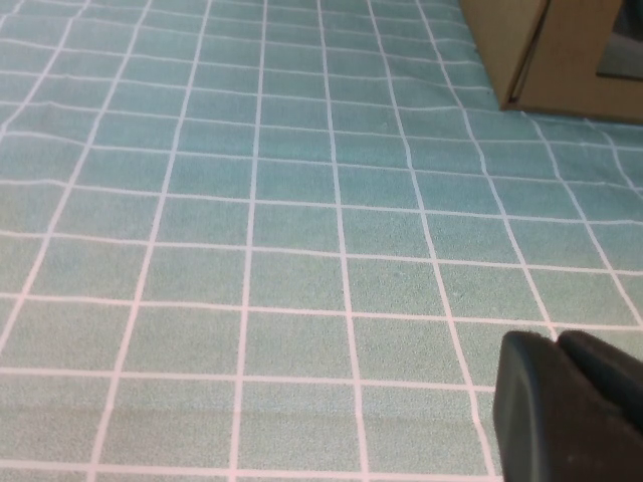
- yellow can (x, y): not in frame
